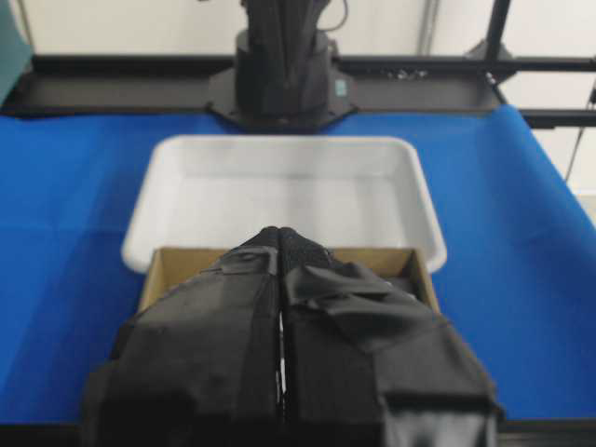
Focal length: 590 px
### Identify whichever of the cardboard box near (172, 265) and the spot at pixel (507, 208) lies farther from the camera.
the spot at pixel (507, 208)

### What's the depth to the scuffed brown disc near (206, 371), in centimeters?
no scuffed brown disc visible

